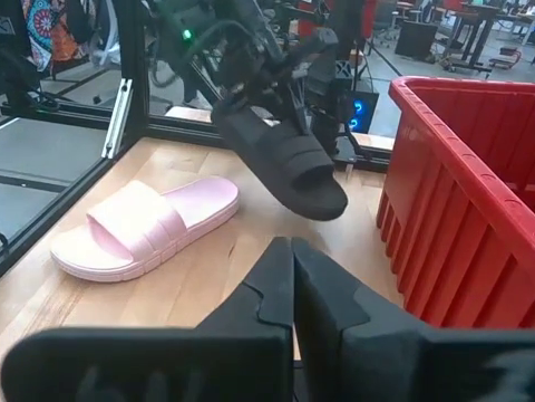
### After a quarter turn to the left, which edge would the pink slide be closer to, the bottom or top?
bottom

### Placing a thin print of this photo face up on a lightbox and looking down, which side would the pink slide appear on: right or left?
left

